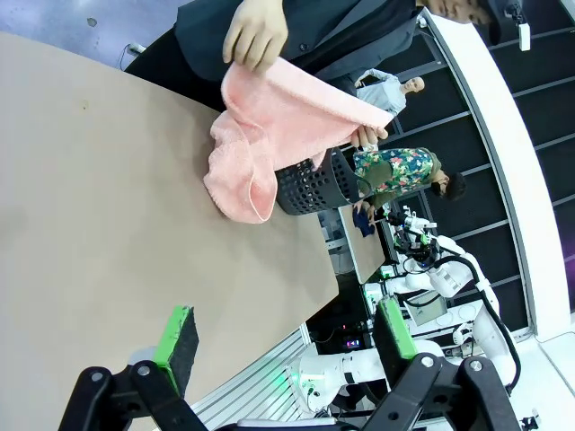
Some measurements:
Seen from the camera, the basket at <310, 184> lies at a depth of 0.886 meters.
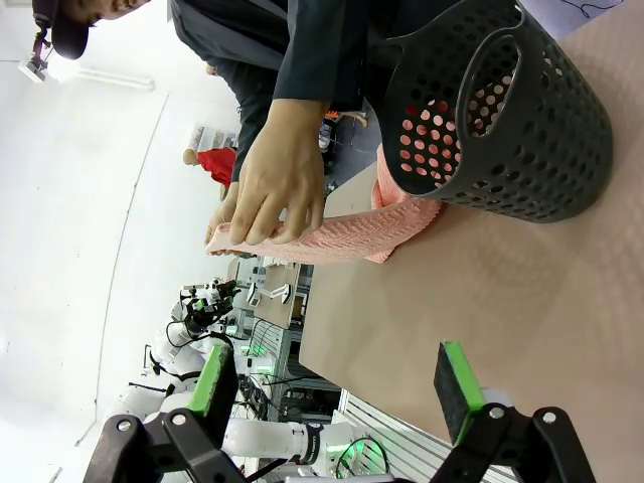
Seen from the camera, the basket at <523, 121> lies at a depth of 0.252 meters.
